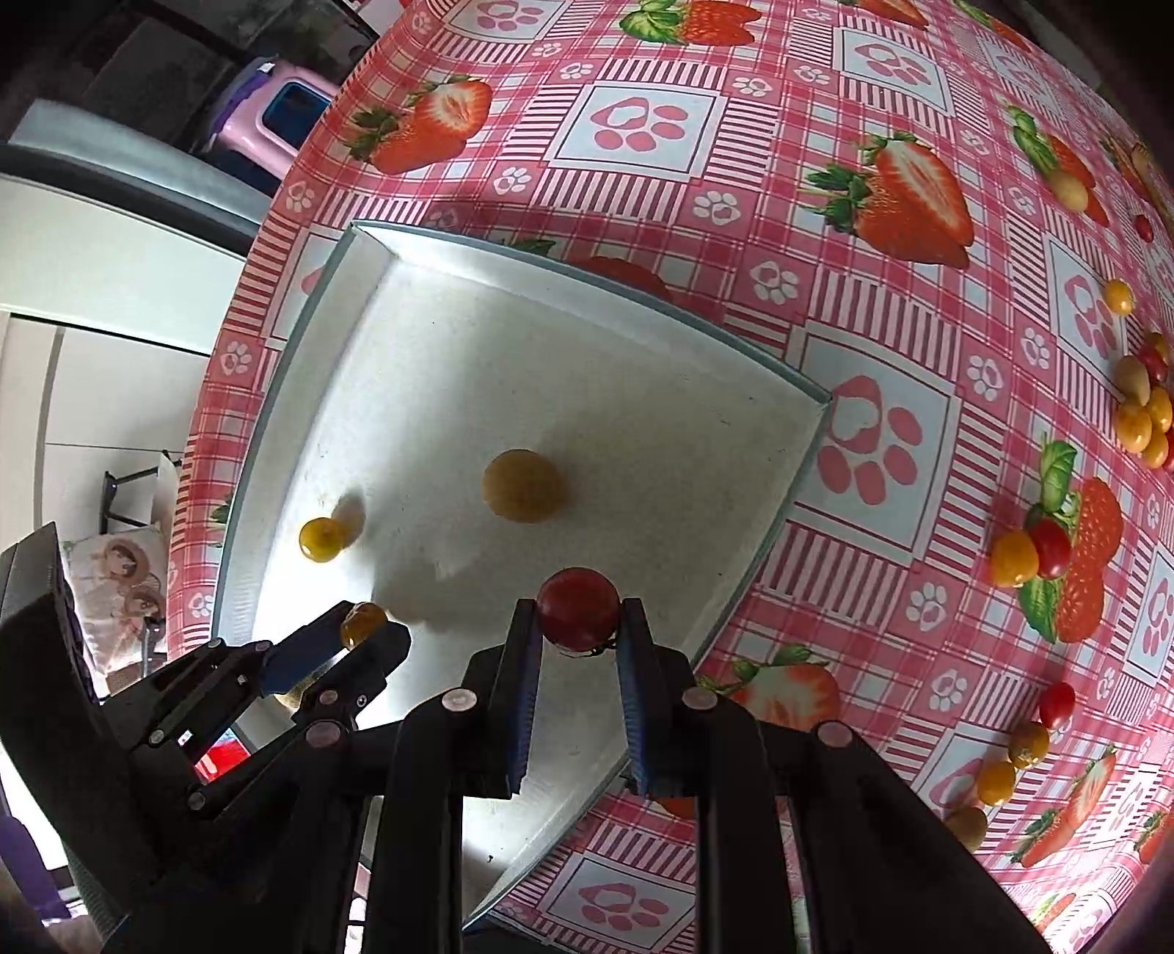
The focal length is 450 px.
How wide is the brownish round fruit at pixel (523,488), for grasping purposes? Answer in cm. No need to be exact. Answer: Roughly 3 cm
How far away from the viewer does the red tomato at pixel (577,601) sit? Answer in cm. No need to be exact. Answer: Roughly 11 cm
How much jaw opening does the red tomato at pixel (577,601) require? Answer in cm. No need to be exact. Answer: Roughly 2 cm
Say the depth of the brownish round fruit at pixel (523,488). Answer in cm. No need to be exact. Answer: Roughly 15 cm
If I'm looking through this camera, how far away is the white tray? Answer in cm. No need to be exact. Answer: Roughly 18 cm
